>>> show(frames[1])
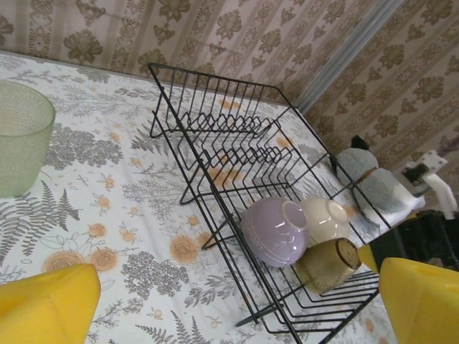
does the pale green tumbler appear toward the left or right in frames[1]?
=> Left
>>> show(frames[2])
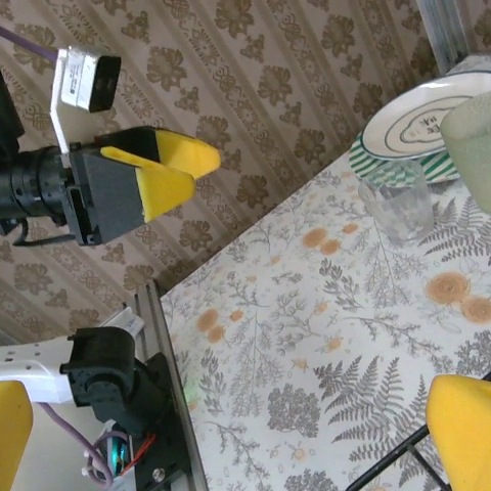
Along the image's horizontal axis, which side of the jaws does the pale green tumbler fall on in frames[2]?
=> Right
